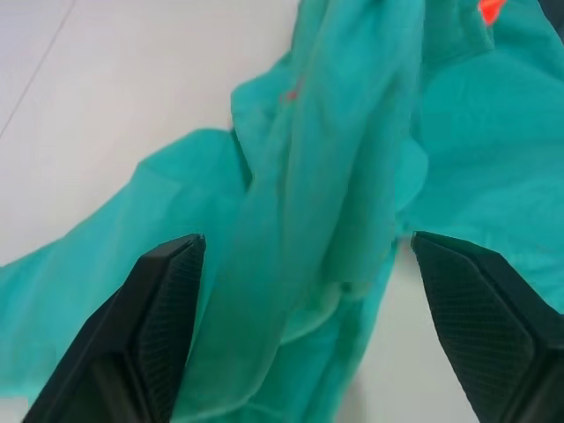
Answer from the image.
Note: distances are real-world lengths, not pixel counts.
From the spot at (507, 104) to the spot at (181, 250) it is 18 cm.
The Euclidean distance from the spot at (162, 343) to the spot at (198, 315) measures 4 cm.
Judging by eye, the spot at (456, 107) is 18 cm from the camera.
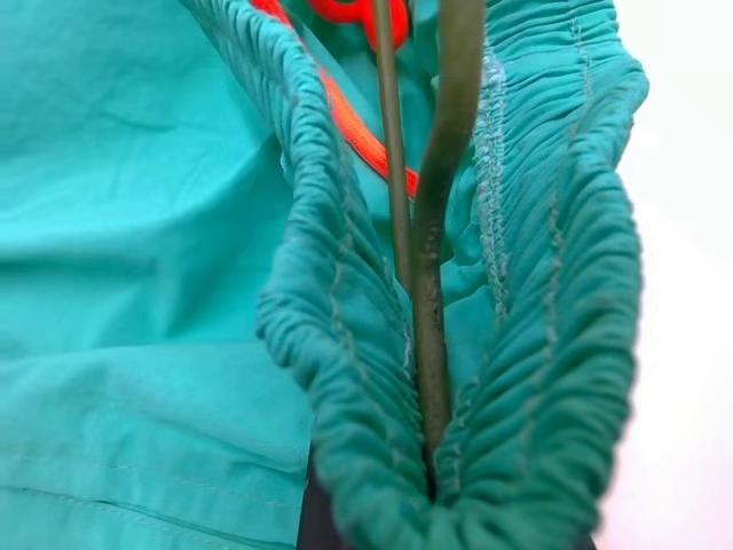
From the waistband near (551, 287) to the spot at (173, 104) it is 13 cm.
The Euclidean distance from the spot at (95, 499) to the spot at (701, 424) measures 18 cm.
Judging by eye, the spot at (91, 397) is 11 cm from the camera.
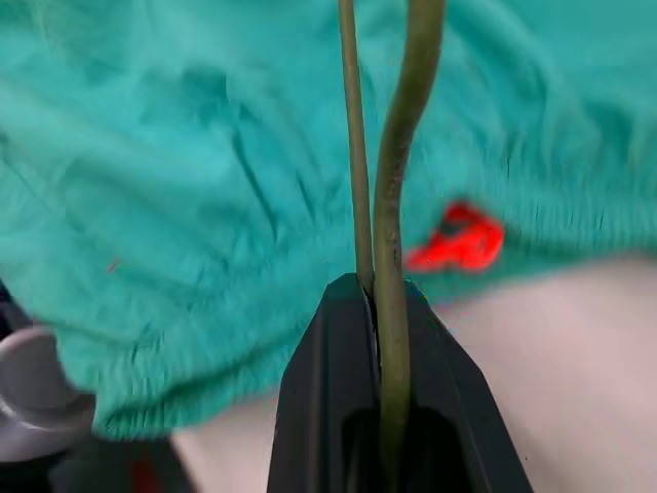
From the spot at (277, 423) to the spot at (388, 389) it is 2 cm.
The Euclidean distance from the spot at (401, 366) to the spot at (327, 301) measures 2 cm.
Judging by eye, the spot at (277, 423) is 6 cm from the camera.
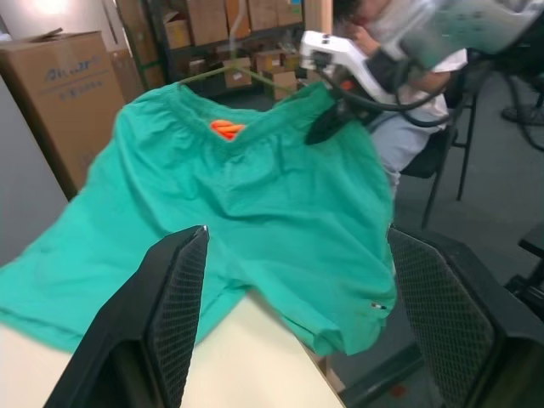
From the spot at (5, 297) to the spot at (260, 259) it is 27 cm.
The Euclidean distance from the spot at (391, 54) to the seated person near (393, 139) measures 77 cm.
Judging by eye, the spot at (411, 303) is 9 cm from the camera.
